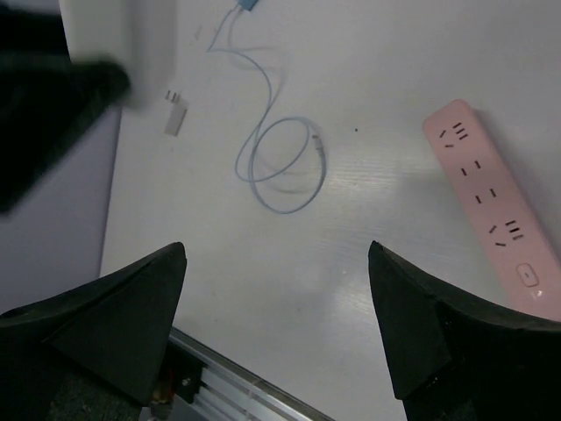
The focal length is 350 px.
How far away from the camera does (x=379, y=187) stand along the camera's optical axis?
0.389 meters

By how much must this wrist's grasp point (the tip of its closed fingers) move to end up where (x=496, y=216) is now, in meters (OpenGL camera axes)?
(0.184, 0.012, -0.142)

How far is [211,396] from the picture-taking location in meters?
0.526

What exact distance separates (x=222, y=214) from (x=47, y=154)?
0.381 m

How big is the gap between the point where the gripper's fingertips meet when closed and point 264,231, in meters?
0.341

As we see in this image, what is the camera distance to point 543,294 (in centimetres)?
26.8

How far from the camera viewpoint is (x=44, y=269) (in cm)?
69.8

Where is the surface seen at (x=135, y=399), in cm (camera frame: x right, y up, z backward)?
(-4.5, -5.7, -10.2)

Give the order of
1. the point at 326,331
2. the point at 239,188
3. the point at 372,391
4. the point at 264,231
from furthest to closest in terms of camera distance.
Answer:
the point at 239,188, the point at 264,231, the point at 326,331, the point at 372,391

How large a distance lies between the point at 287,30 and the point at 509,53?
0.950ft

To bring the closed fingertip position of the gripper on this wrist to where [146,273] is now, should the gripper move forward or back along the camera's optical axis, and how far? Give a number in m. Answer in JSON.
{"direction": "back", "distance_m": 0.038}

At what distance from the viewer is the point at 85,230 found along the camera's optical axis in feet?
2.464

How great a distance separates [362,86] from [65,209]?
65.1 centimetres

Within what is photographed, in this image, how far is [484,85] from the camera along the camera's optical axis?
0.330 m

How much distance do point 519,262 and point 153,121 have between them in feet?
2.149

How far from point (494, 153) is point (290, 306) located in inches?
11.52

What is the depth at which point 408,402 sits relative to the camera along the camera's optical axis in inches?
3.89

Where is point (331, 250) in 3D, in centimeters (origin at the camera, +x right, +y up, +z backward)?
(5.4, -5.1, -42.0)

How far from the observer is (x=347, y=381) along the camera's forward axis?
15.49 inches

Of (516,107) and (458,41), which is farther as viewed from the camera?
(458,41)

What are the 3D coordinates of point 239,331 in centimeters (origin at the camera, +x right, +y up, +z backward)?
(-7.0, -18.0, -50.3)

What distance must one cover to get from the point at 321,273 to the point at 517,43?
1.015 ft

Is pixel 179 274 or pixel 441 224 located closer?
pixel 179 274

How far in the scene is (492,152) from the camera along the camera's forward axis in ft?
0.976

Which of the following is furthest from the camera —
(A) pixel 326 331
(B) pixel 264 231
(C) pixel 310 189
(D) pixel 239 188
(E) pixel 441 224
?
(D) pixel 239 188

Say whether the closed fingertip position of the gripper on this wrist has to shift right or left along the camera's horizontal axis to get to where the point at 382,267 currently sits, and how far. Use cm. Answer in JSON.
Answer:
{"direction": "right", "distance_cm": 4.0}

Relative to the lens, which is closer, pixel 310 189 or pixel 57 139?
pixel 57 139
